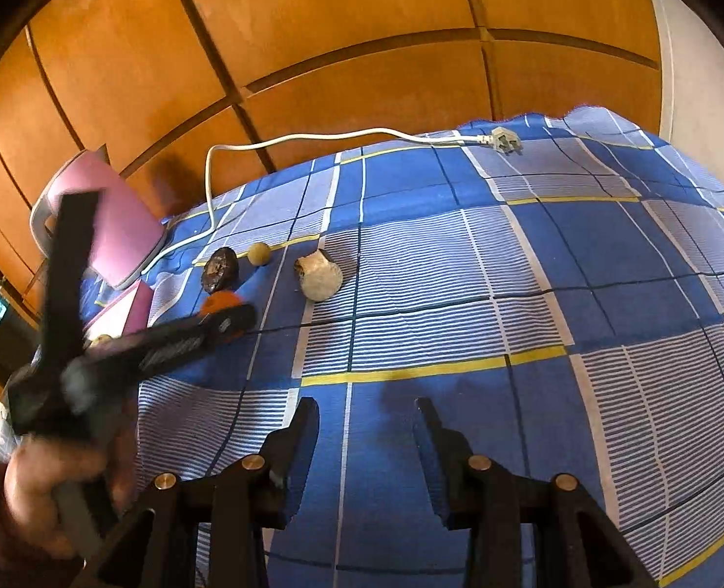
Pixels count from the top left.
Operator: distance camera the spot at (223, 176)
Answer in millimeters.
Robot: 471
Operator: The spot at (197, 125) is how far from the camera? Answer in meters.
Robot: 0.397
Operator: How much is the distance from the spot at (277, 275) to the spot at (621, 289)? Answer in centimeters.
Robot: 28.0
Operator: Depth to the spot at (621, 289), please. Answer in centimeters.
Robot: 15.2
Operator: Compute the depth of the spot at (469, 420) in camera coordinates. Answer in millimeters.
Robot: 134
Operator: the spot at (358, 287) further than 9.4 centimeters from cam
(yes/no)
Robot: Yes.
